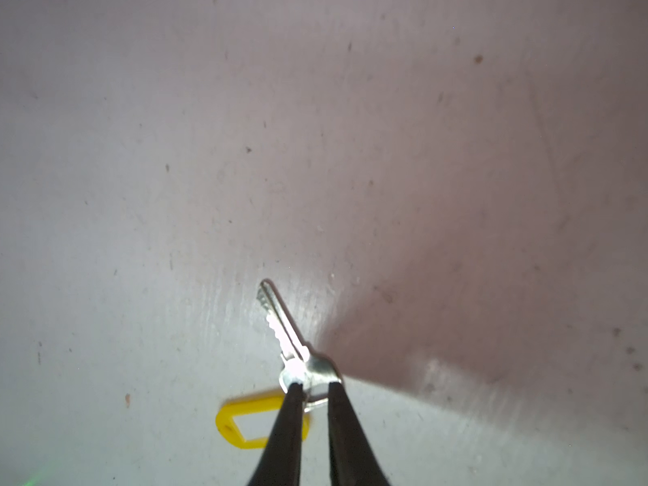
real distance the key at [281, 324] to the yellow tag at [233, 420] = 59 mm
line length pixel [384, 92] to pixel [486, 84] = 26 mm
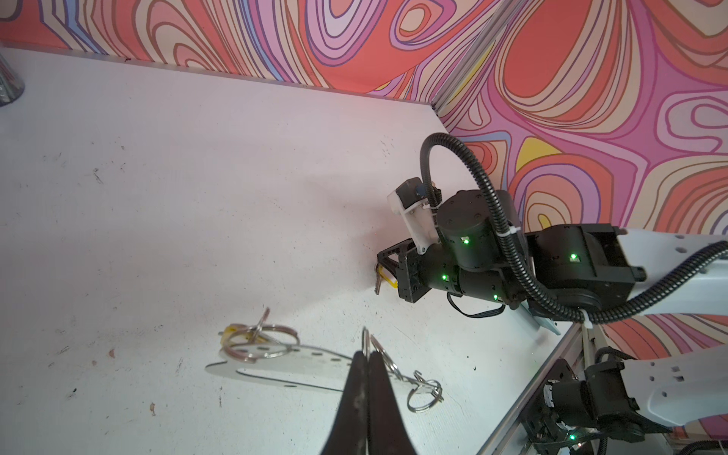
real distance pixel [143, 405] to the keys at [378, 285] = 300 mm
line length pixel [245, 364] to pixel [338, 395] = 118 mm
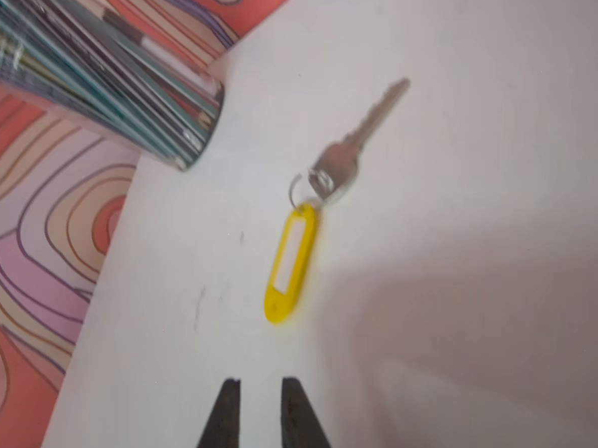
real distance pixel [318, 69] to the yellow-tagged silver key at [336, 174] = 69 mm
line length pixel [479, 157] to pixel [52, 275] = 520 mm
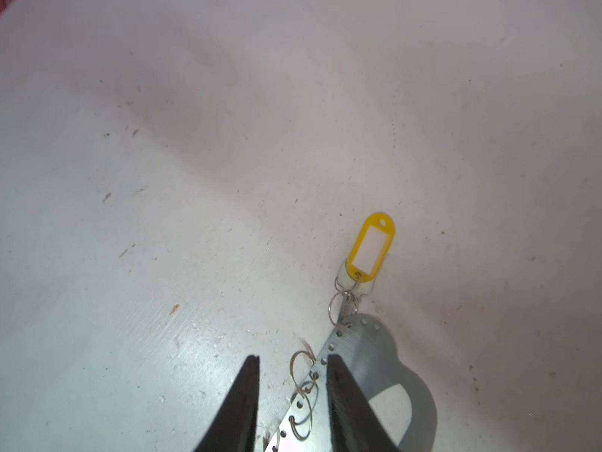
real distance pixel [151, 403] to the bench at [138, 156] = 196 mm
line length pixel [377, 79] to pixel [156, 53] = 227 mm
